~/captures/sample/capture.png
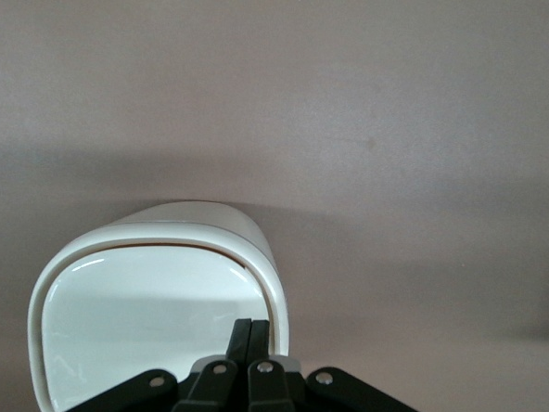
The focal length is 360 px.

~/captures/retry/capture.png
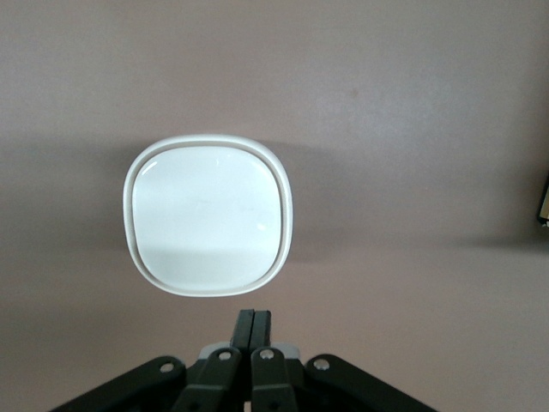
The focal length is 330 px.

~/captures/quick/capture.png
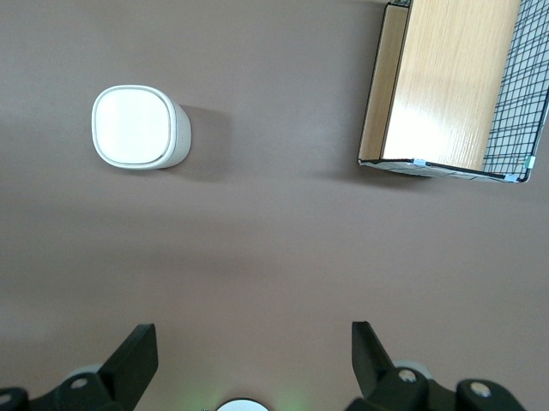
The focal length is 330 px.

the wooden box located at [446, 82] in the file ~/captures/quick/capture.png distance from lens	490 mm
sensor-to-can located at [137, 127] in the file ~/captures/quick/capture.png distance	518 mm
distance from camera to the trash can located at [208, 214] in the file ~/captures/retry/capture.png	259 mm
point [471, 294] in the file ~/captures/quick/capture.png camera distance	699 mm
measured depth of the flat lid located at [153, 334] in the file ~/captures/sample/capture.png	183 mm
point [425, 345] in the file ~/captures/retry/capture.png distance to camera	455 mm
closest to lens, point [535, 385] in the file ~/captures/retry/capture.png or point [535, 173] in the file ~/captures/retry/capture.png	point [535, 173] in the file ~/captures/retry/capture.png
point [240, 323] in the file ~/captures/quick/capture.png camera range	708 mm
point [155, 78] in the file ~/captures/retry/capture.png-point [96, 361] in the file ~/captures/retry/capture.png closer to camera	point [155, 78] in the file ~/captures/retry/capture.png
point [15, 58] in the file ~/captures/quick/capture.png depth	633 mm
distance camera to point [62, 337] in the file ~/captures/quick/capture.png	712 mm
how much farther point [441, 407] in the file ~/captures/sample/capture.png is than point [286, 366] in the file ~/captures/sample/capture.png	238 mm
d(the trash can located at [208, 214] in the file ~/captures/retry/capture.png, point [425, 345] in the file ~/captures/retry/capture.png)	375 mm
